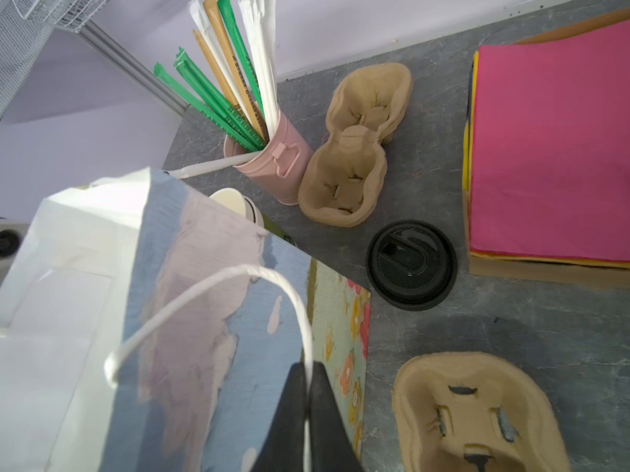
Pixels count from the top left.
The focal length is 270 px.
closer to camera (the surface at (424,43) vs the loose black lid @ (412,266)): the loose black lid @ (412,266)
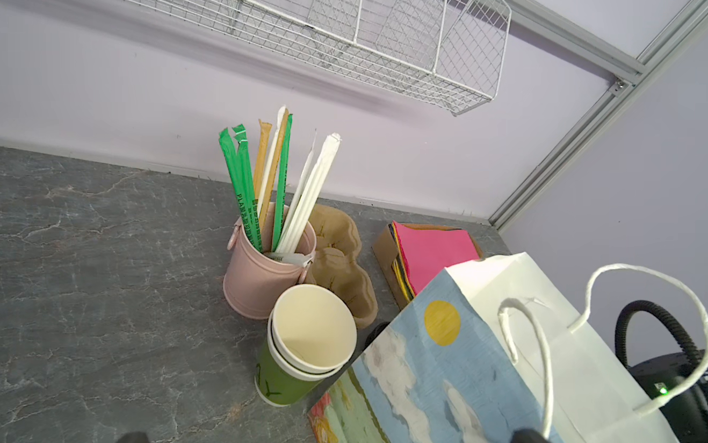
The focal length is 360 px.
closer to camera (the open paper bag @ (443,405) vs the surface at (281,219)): the open paper bag @ (443,405)
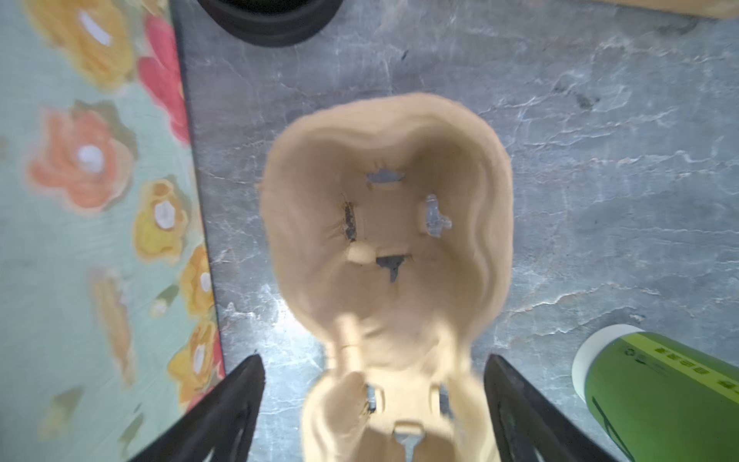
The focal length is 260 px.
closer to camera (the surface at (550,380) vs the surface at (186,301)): the surface at (186,301)
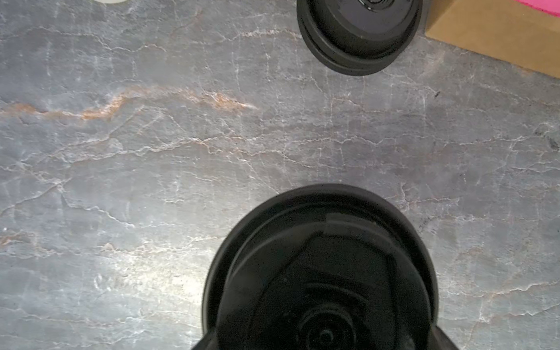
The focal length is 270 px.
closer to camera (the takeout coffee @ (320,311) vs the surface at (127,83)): the takeout coffee @ (320,311)
